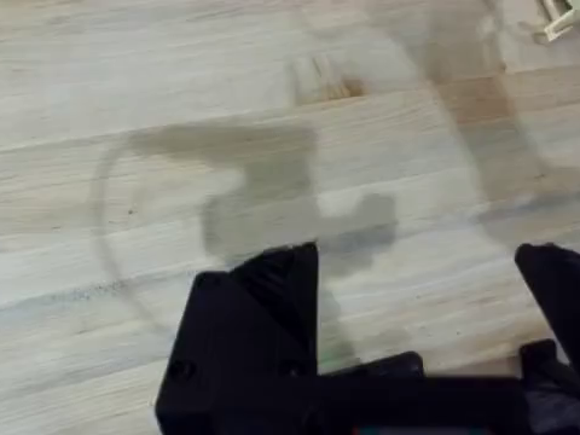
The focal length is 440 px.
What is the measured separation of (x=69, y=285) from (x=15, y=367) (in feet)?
0.308

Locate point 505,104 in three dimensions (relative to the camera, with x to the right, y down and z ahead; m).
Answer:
(0.239, -0.125, 0.476)

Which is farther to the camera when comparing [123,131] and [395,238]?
[395,238]

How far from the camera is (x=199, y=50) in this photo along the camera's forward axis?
0.427 meters

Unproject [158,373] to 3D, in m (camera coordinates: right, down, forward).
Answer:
(-0.132, 0.159, 0.454)

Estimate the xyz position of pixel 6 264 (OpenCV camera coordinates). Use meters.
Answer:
(-0.262, 0.043, 0.426)

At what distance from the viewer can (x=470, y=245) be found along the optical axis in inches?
19.22

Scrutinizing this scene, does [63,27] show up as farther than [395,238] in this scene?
No

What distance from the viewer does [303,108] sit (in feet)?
1.464

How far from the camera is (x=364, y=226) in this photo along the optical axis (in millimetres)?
469

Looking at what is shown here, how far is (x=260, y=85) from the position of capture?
17.24 inches

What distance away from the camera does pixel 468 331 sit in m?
0.500

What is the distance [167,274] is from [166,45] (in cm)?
22.0

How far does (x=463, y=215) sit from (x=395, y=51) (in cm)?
19.3

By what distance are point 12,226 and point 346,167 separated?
1.056 feet

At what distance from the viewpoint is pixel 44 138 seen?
418 mm

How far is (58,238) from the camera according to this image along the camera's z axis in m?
0.429

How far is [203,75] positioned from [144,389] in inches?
12.55

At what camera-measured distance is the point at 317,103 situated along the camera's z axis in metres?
0.447

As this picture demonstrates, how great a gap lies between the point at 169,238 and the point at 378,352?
0.846 feet
